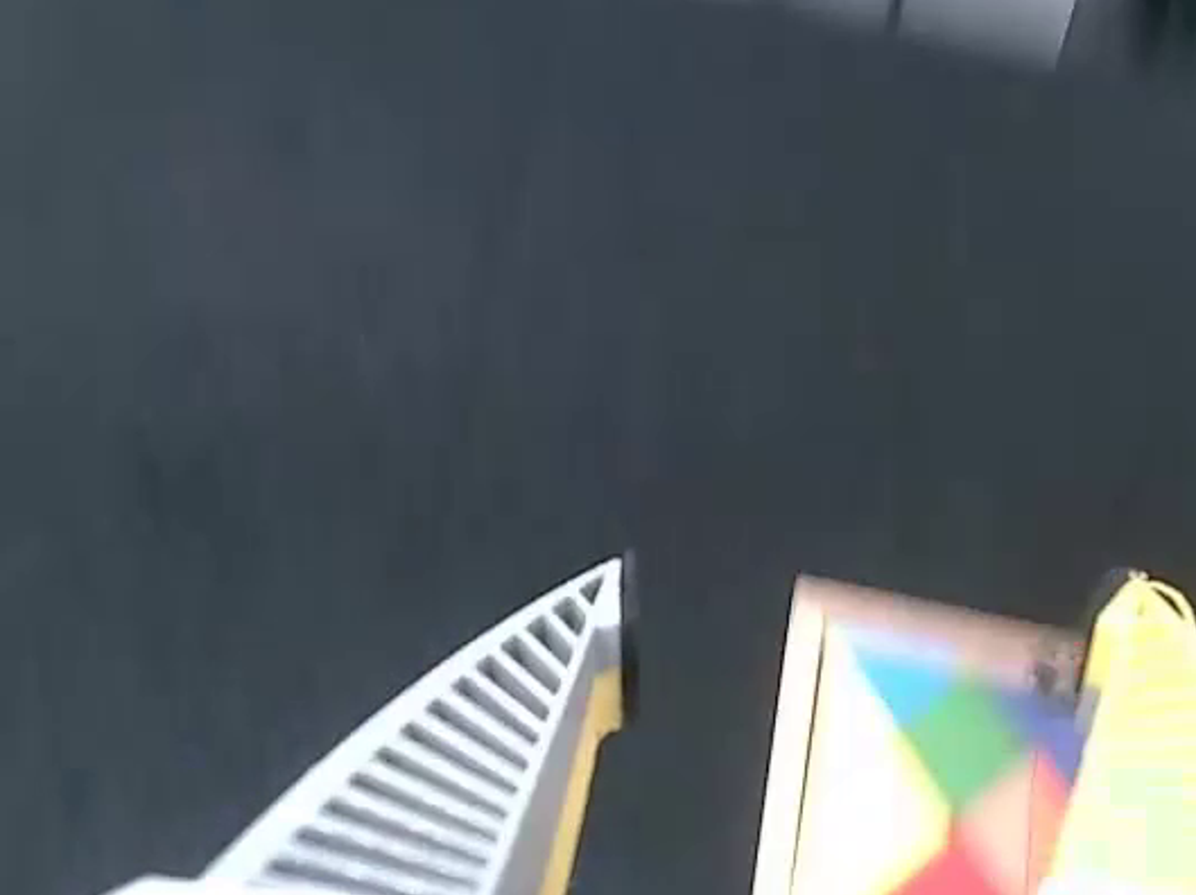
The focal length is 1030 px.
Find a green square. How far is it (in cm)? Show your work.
Location: (966, 742)
Edges: (927, 769), (1002, 715)
Apparent size = √((1002 - 927)² + (769 - 715)²) = 92 px
Real size ≈ 3.3 cm
Distance = focal length · real size / apparent size = 1030 · 3.3 / 92 = 36.9 cm
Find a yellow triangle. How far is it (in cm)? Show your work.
Location: (876, 817)
Edges: (805, 796), (951, 815)
Apparent size = √((951 - 805)² + (815 - 796)²) = 147 px
Real size ≈ 5.0 cm
Distance = focal length · real size / apparent size = 1030 · 5.0 / 147 = 35.0 cm
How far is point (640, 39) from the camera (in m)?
0.45
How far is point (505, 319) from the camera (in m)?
0.40
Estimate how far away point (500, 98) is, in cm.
43.3
